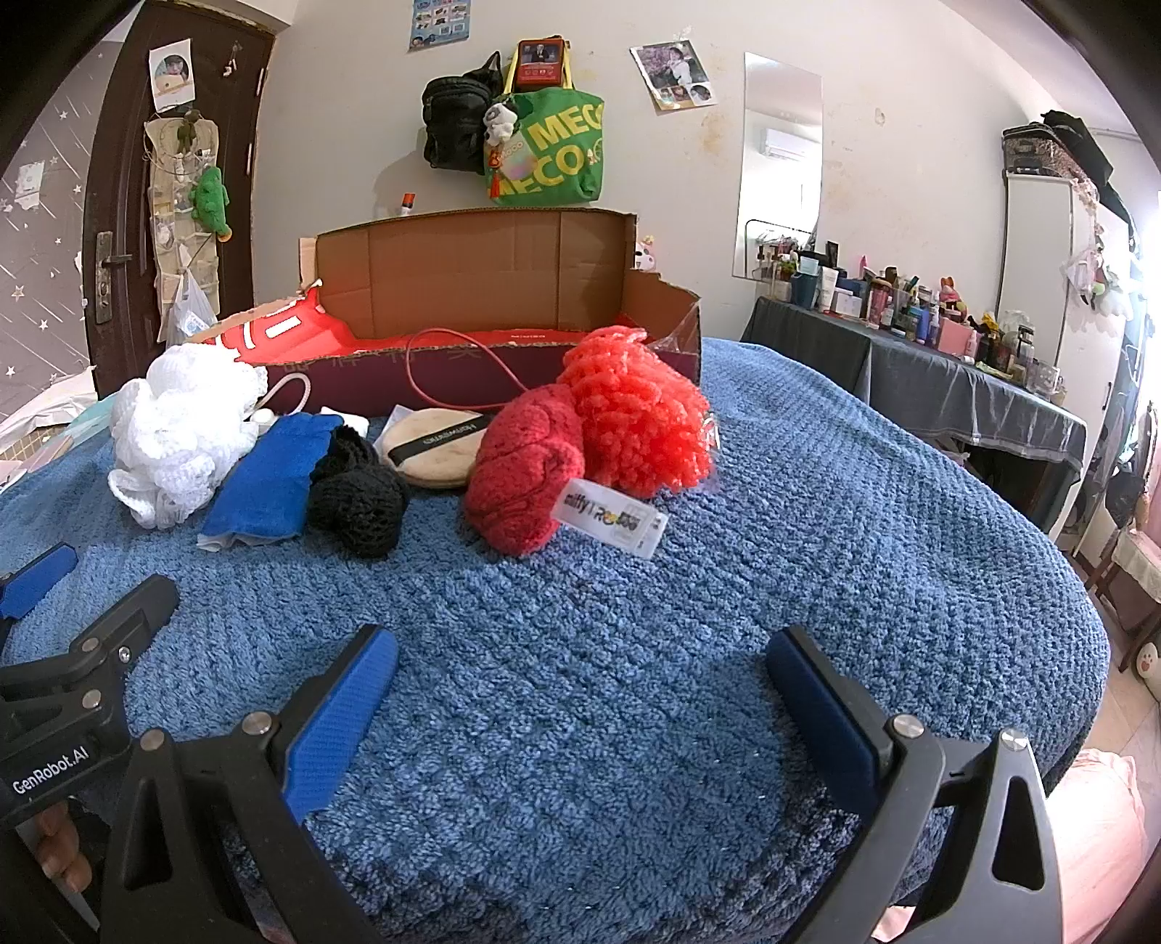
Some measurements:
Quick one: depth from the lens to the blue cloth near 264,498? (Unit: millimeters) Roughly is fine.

140 millimeters.

